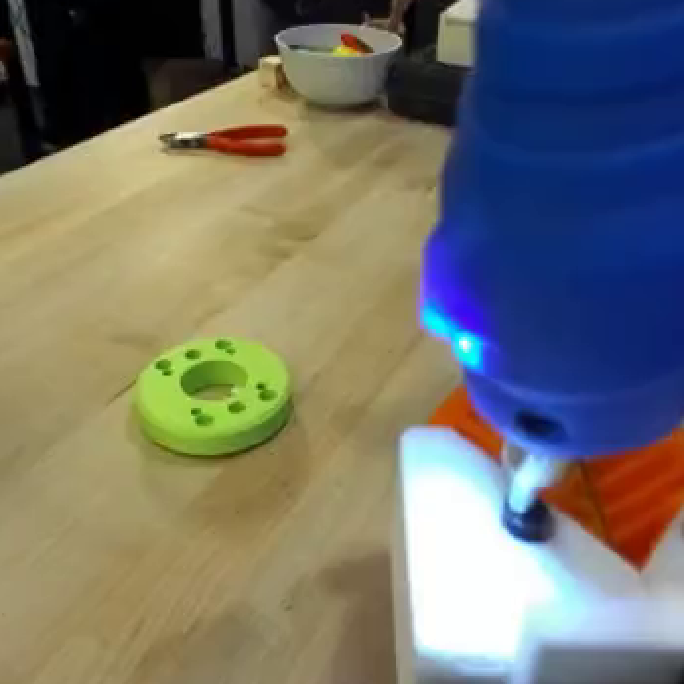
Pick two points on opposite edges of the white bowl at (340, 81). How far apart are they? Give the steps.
Actual size ≈ 12.1 cm
Edges: (284, 66), (389, 66)
Size in pixels = 389 - 284 = 105 px
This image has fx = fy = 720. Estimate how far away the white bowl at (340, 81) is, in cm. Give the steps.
Depth = focal length × actual size / size in pixels = 720 × 12.1 / 105 = 83.0 cm
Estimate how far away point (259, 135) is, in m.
0.771
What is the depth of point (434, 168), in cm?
73.4
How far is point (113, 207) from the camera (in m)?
0.634
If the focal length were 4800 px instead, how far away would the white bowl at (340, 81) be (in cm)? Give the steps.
Depth = focal length × actual size / size in pixels = 4800 × 12.1 / 105 = 553.1 cm
